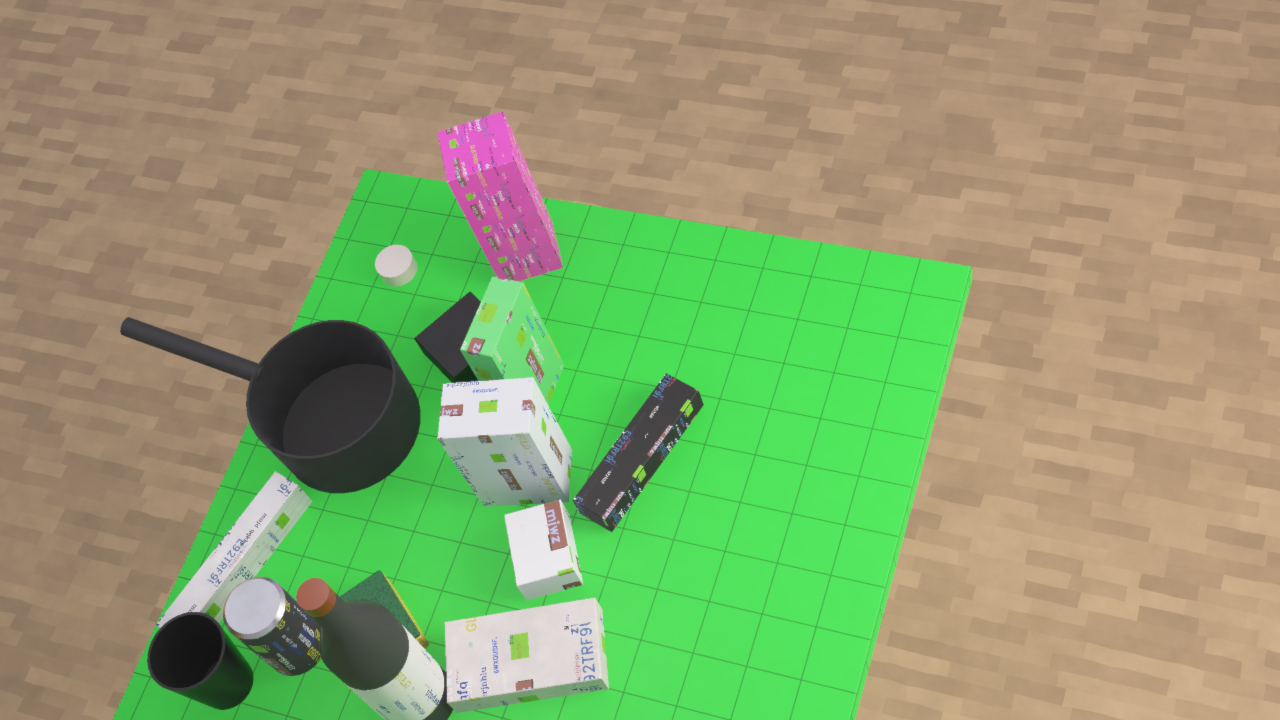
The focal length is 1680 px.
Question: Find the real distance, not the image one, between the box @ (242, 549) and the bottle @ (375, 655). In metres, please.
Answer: 0.33 m

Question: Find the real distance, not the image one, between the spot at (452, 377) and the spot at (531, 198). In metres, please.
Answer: 0.22 m

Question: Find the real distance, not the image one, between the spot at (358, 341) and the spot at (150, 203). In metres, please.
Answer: 1.62 m

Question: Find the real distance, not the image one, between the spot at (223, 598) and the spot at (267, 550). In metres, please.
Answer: 0.07 m

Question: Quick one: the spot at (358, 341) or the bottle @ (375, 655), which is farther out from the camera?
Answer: the spot at (358, 341)

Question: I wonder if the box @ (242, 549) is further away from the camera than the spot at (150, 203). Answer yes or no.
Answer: no

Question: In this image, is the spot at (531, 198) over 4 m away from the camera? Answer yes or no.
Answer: no

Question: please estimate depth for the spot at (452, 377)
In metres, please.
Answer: 1.85 m

